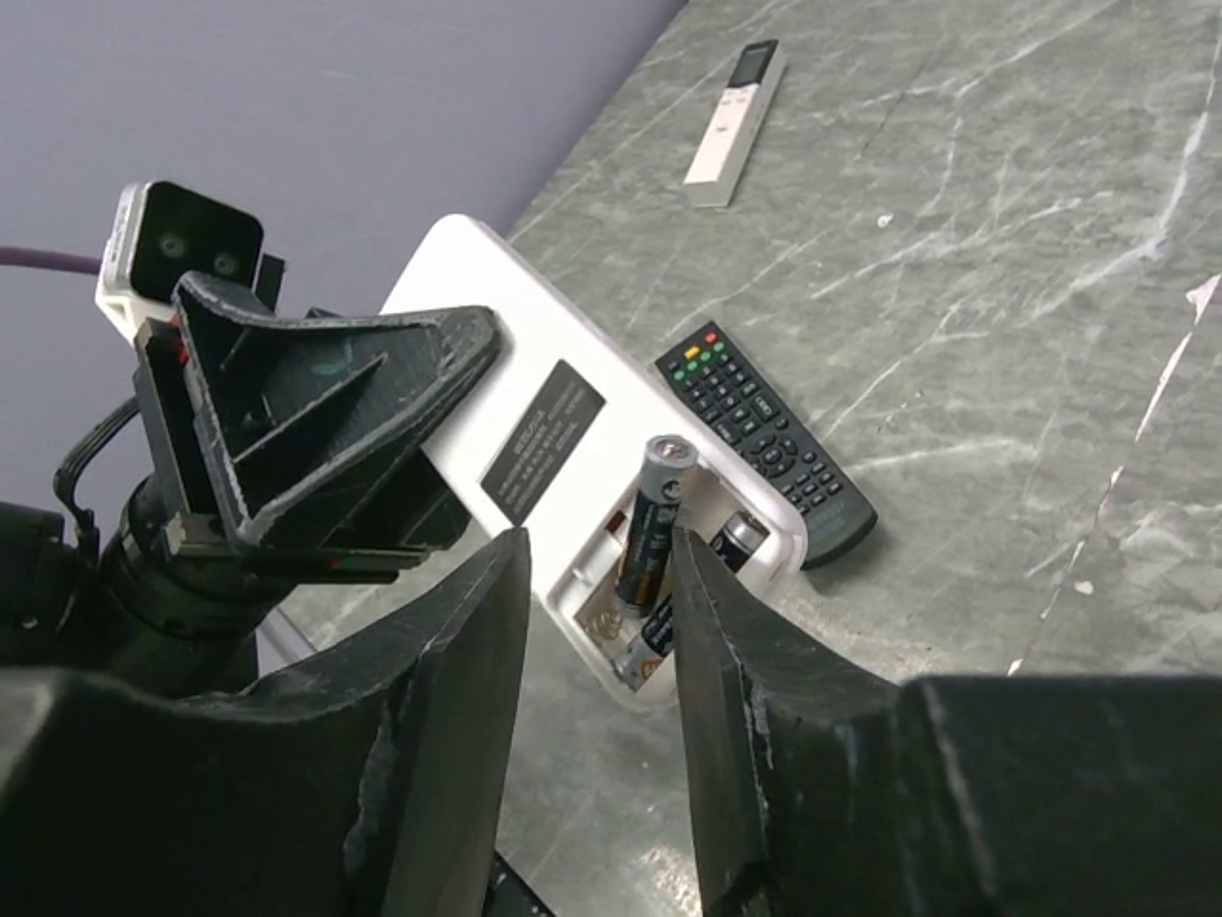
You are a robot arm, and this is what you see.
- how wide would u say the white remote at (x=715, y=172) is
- 3.5 cm
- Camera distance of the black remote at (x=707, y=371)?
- 45.6 cm
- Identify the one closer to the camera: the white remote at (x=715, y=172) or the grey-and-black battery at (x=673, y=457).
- The grey-and-black battery
